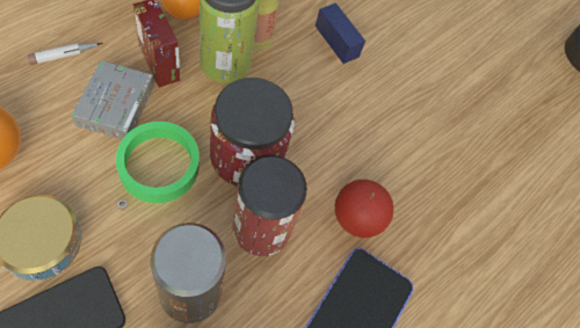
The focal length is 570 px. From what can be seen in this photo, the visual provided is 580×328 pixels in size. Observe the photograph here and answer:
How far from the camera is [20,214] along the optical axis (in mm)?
584

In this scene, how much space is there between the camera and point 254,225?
55.6 cm

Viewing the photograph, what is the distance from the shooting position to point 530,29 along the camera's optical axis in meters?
0.841

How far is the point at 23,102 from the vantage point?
0.679 metres

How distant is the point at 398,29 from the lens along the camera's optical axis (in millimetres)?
809

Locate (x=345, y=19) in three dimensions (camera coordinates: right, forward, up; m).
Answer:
(0.073, 0.755, 0.194)

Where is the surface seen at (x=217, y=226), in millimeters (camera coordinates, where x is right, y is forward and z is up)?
(-82, 645, -70)

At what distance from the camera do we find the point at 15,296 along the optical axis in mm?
583

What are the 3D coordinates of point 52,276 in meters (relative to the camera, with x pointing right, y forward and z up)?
(-0.247, 0.591, -0.116)

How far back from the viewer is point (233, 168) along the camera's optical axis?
2.051ft

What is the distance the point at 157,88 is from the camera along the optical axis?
713mm

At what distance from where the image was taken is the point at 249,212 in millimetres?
537
